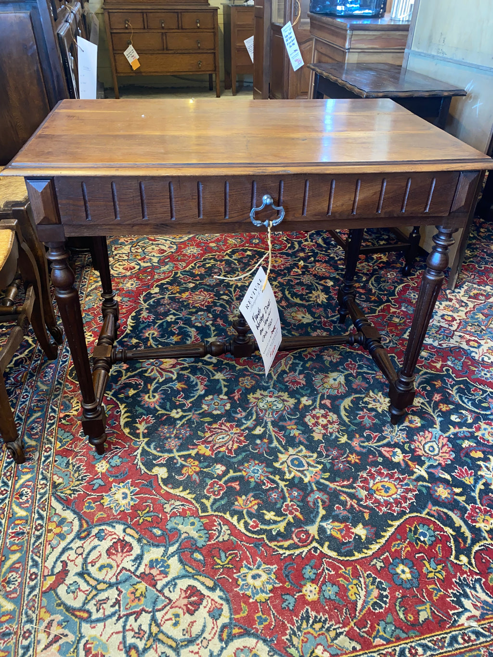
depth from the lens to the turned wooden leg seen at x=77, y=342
1.65 metres
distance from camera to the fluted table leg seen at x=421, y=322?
1.77 metres
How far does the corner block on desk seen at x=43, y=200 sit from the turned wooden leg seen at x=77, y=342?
0.36 metres
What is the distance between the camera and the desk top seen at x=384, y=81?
2.47 metres
